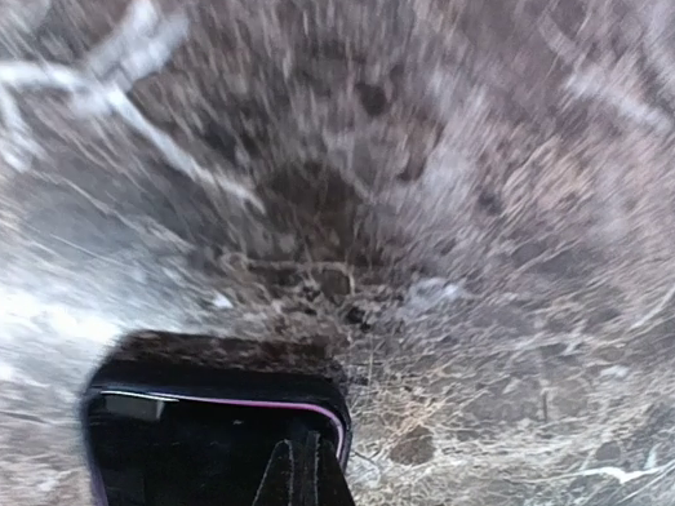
how far between the spot at pixel x=445, y=159 and the spot at pixel x=364, y=465
A. 9.7 centimetres B. 2.8 centimetres C. 5.2 centimetres D. 18.2 centimetres
A
The spot at pixel x=612, y=244 — depth?
A. 12.2 centimetres B. 21.8 centimetres
A
please estimate depth for the spot at pixel x=445, y=159
A. 10.6 centimetres B. 5.9 centimetres
A
Find the depth of the spot at pixel x=235, y=84.
A. 20.0 centimetres B. 9.3 centimetres
B
From the spot at pixel x=235, y=84, how far is the spot at pixel x=556, y=155?
A. 4.2 centimetres B. 8.6 centimetres
B
Could you estimate how far the spot at pixel x=364, y=465 is from the camera?
A. 13.3 centimetres B. 4.3 centimetres C. 7.6 centimetres
A
Tell me the distance from the viewpoint to the spot at pixel x=83, y=18.
A. 8.2 centimetres B. 31.6 centimetres C. 12.8 centimetres D. 20.2 centimetres
A
